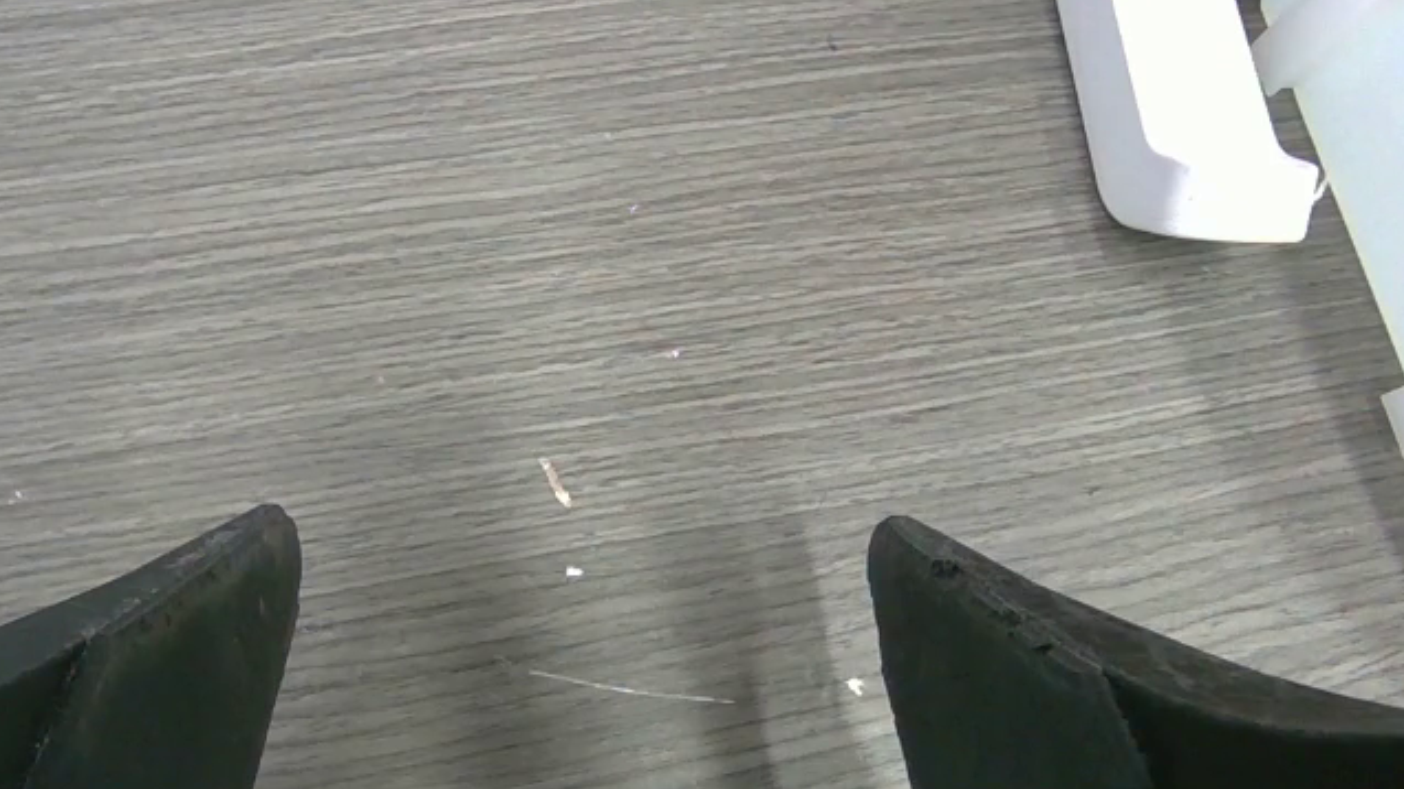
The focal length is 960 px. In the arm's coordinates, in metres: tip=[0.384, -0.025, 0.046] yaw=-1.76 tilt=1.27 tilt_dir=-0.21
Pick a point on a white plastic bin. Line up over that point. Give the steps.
White plastic bin: at (1394, 42)
Going straight down, the gripper lands at: (578, 577)
Gap right in the image ~ 0.170 m
Gap up in the image ~ 0.107 m
Image right, in the arm's axes = (cos(yaw), sin(yaw)) = (cos(-1.76), sin(-1.76)) = (-0.188, -0.982)
Image up, in the arm's axes = (-sin(yaw), cos(yaw)) = (0.982, -0.188)
Move = gap right * image right + gap up * image up = 0.170 * (-0.188, -0.982) + 0.107 * (0.982, -0.188) = (0.073, -0.187) m
New position = tip + move = (0.384, -0.025) + (0.073, -0.187) = (0.457, -0.212) m
Length of the move = sqrt(0.073**2 + (-0.187)**2) = 0.201 m
Lined up before the move (within 0.02 m)? 0.201 >= 0.02, so no
